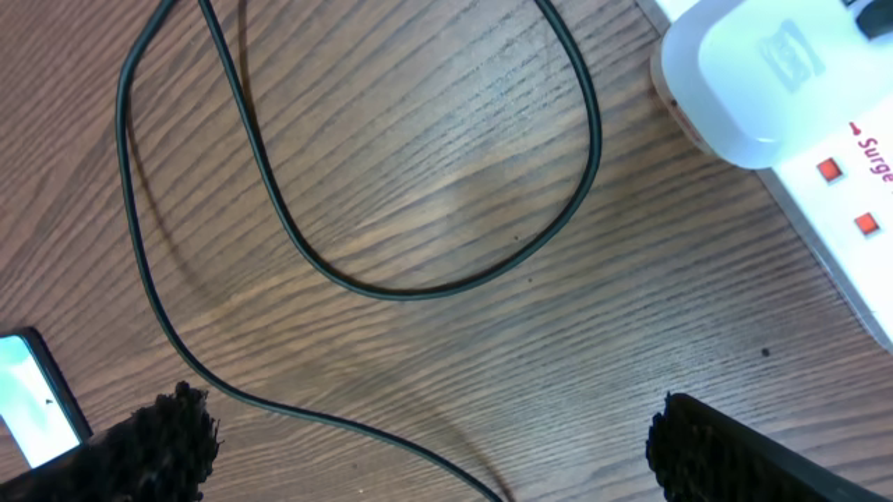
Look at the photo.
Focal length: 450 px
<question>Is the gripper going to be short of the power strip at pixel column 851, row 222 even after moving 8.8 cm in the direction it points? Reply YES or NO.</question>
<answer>NO</answer>
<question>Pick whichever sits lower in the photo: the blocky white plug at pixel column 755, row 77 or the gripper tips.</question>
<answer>the gripper tips</answer>
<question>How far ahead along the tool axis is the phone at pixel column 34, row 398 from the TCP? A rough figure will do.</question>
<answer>about 0.18 m</answer>
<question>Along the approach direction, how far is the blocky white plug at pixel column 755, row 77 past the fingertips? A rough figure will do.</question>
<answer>about 0.05 m</answer>
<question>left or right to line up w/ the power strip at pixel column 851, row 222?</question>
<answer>right</answer>
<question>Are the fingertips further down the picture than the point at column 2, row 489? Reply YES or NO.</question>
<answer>NO</answer>
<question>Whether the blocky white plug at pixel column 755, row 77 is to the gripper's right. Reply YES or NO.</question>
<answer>YES</answer>
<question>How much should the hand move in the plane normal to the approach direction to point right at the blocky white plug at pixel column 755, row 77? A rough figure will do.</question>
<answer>right: 0.08 m; up: 0.06 m</answer>
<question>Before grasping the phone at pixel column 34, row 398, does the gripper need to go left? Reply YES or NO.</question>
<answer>YES</answer>
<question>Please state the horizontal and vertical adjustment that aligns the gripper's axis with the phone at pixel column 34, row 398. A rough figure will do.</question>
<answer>left: 0.30 m; down: 0.16 m</answer>
